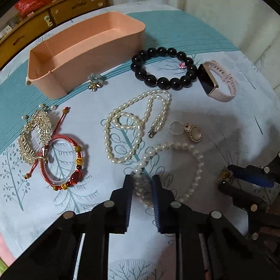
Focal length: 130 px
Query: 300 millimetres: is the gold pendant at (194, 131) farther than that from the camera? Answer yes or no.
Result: no
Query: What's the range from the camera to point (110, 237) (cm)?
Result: roughly 10.9 centimetres
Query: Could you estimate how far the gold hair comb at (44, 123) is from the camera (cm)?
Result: roughly 12.8 centimetres
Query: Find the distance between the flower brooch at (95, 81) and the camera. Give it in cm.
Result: roughly 14.5 centimetres
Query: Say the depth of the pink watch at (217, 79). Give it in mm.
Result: roughly 161 millimetres
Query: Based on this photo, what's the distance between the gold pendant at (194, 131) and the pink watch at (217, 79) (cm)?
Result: roughly 10.6 centimetres
